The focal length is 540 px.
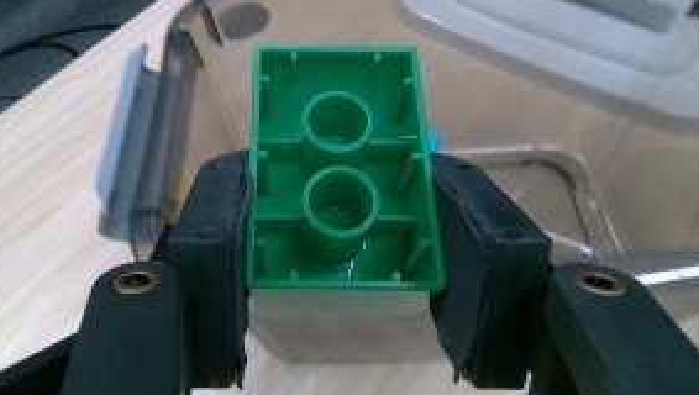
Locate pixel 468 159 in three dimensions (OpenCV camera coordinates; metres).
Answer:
(0.071, -0.024, 0.337)

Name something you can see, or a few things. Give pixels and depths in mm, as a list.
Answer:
- green two-stud plastic brick (339, 166): 102 mm

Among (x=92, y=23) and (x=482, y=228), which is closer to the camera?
(x=482, y=228)

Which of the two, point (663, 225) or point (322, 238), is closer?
point (322, 238)

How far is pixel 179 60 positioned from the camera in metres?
0.22

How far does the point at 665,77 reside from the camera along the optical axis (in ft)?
0.91

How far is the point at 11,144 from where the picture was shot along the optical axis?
0.37 metres

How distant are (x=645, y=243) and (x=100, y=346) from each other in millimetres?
312

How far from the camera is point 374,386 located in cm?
27.0

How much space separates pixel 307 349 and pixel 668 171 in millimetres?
211

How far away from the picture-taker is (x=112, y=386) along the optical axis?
0.05m

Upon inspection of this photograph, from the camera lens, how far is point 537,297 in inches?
3.06

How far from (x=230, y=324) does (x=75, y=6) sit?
1.73 metres

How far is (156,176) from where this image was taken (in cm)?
18.6

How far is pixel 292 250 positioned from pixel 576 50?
0.804 ft

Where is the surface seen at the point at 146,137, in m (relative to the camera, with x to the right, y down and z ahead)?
(-0.080, -0.024, 0.202)

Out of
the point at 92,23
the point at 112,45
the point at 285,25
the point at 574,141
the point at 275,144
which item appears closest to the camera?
the point at 275,144

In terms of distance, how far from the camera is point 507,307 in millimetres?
78
